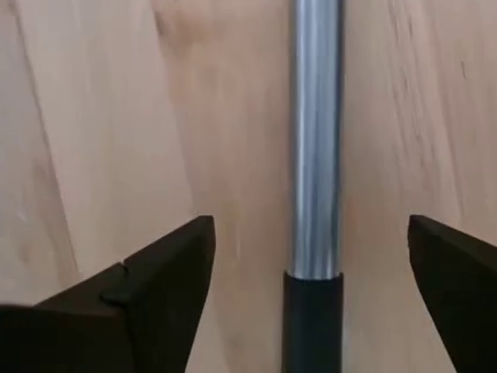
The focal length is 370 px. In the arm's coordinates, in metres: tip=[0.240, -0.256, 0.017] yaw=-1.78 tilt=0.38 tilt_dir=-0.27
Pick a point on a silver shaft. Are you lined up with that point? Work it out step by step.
Silver shaft: pixel (313, 110)
Going straight down, the gripper lands at: (308, 228)
Offset right in the image ≈ 0.001 m
Offset up in the image ≈ 0.039 m
Image right, in the arm's axes = (cos(yaw), sin(yaw)) = (cos(-1.78), sin(-1.78)) = (-0.208, -0.978)
Image up, in the arm's axes = (-sin(yaw), cos(yaw)) = (0.978, -0.208)
Move = offset right × image right + offset up × image up = 0.001 × (-0.208, -0.978) + 0.039 × (0.978, -0.208) = (0.038, -0.009) m
New position = tip + move = (0.240, -0.256) + (0.038, -0.009) = (0.278, -0.265) m
Distance to move = √(0.038² + (-0.009)²) = 0.039 m
Lined up (within 0.02 m)? 0.039 ≥ 0.02, so no
